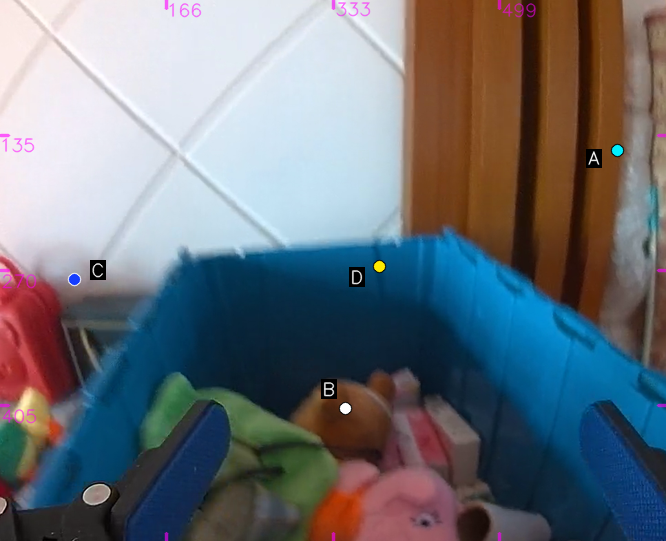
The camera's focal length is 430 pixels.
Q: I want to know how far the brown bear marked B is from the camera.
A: Approximately 397 mm
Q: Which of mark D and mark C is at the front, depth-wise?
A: Mark D
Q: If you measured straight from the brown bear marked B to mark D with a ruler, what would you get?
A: Approximately 279 mm
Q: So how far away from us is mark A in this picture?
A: Approximately 748 mm
